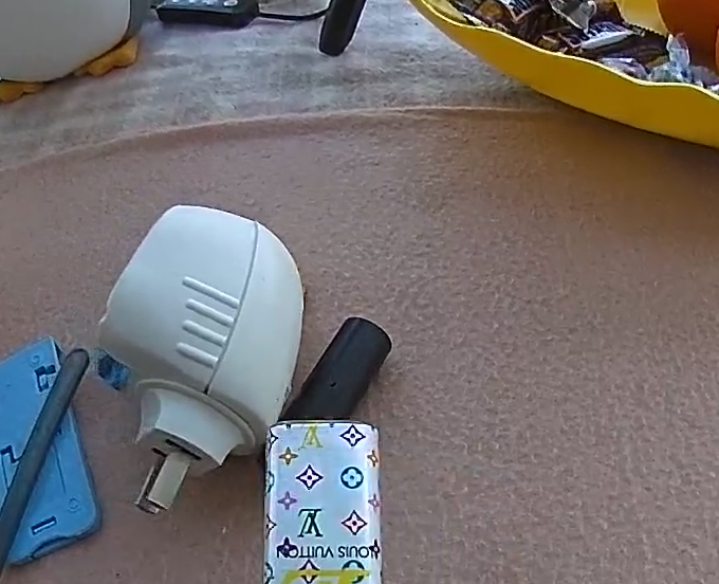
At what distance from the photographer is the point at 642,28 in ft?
0.992

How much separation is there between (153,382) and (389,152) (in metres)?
0.151

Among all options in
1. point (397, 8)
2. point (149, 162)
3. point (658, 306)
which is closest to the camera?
point (658, 306)

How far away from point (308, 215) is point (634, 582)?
0.559ft

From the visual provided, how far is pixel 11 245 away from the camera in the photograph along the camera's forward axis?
26.5 centimetres

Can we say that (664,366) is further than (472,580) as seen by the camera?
Yes

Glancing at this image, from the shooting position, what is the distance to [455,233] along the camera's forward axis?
236 millimetres

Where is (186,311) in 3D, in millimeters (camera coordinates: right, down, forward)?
(-41, 4, 154)

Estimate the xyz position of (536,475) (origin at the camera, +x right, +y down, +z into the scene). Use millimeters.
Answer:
(50, 49, 173)

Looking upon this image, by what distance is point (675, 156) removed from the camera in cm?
26.0

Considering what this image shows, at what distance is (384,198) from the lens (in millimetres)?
251

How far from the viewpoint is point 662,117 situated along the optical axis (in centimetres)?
22.3

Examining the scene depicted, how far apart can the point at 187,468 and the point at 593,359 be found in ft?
0.414

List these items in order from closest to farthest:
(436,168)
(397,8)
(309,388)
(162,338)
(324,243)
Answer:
(162,338)
(309,388)
(324,243)
(436,168)
(397,8)

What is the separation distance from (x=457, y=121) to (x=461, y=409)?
0.474ft

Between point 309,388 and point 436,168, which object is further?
point 436,168

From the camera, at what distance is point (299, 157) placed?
0.274m

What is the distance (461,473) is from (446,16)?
0.640 feet

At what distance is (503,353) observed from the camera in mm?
200

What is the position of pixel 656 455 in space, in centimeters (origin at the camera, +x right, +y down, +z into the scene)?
(8.7, 4.3, 17.3)

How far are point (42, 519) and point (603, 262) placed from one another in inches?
8.04

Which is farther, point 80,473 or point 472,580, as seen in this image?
point 80,473

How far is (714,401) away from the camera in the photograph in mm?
183
